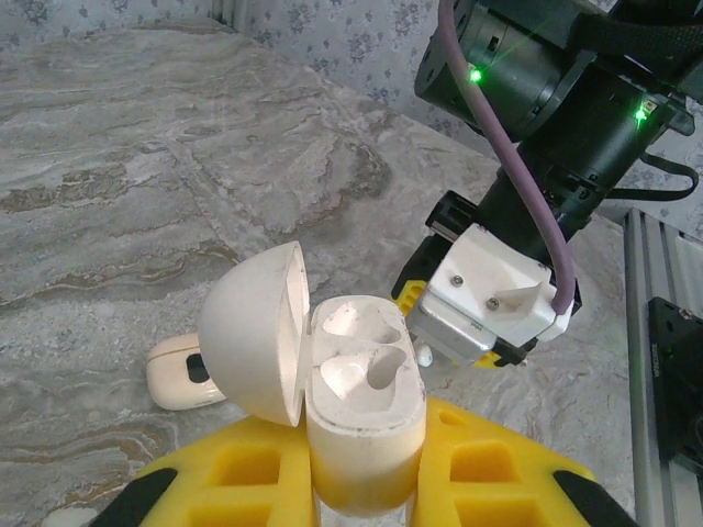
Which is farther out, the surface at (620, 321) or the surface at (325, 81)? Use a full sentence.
Given the surface at (620, 321) and the surface at (325, 81), the farther one from the lens is the surface at (325, 81).

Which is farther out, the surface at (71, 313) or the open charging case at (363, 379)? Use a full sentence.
Given the surface at (71, 313) and the open charging case at (363, 379), the farther one from the lens is the surface at (71, 313).

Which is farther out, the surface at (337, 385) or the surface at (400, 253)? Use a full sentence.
Given the surface at (337, 385) and the surface at (400, 253), the farther one from the lens is the surface at (400, 253).

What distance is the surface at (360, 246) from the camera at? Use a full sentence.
From where the picture was taken, the surface at (360, 246) is about 39.9 cm away.

